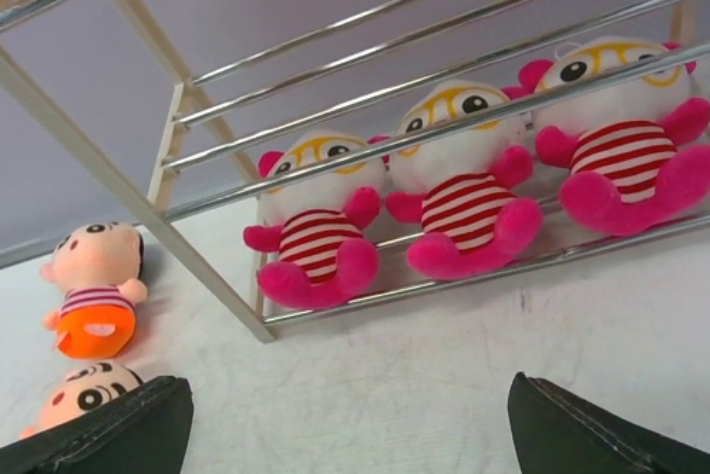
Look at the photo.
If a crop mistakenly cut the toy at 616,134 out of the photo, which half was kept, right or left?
left
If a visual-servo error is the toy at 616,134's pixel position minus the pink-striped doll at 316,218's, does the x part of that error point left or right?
right
